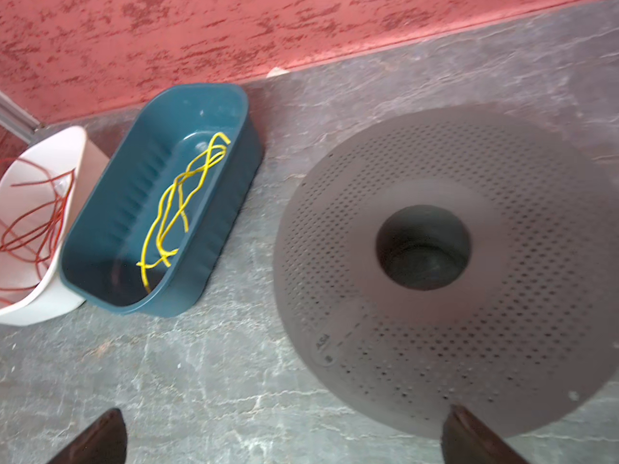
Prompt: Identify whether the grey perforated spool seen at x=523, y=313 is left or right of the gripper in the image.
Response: right

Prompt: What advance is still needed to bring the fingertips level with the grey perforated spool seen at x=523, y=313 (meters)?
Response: 0.071 meters

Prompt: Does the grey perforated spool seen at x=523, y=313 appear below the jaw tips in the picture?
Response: no

